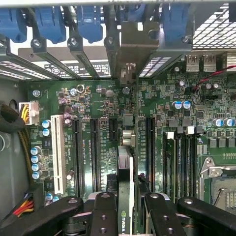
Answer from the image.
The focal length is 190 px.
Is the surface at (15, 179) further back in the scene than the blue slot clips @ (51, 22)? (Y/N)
Y
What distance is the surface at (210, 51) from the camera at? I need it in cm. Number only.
18.1
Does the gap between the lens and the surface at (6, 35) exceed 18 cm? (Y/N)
N
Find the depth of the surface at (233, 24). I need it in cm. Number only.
12.2
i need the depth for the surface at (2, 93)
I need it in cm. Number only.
18.1
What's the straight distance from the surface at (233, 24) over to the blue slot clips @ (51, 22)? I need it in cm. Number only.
11.0
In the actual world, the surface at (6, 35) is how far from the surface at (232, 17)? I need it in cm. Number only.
10.9
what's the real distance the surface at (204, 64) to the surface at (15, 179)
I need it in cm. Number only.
22.8
